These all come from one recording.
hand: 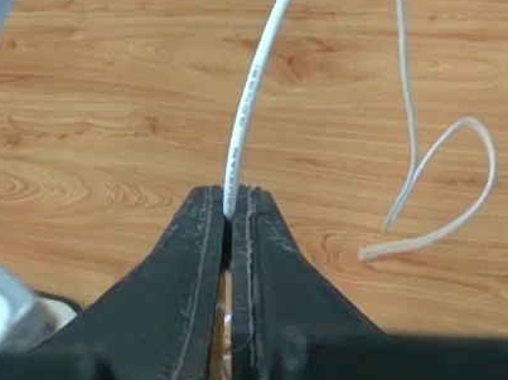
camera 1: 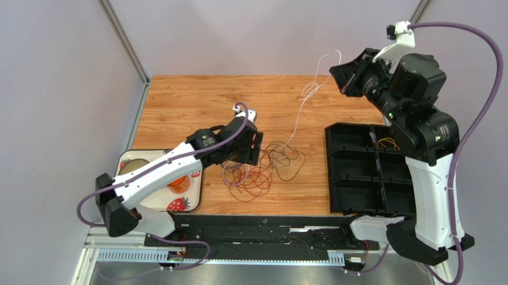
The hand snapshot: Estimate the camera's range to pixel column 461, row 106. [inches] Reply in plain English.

The z-distance from the camera to pixel column 461, row 106 is 28.1 inches.

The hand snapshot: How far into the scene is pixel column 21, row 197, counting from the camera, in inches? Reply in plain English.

Pixel column 21, row 197 is at a depth of 34.6 inches.

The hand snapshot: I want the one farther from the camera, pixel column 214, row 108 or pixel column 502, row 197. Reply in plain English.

Comparing pixel column 214, row 108 with pixel column 502, row 197, the object at greater depth is pixel column 214, row 108.

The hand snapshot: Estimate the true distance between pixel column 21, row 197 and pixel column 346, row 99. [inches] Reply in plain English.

The distance of pixel column 21, row 197 from pixel column 346, row 99 is about 14.5 inches.

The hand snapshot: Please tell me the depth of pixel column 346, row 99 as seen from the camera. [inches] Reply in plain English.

The range from the camera to pixel column 346, row 99 is 30.1 inches.

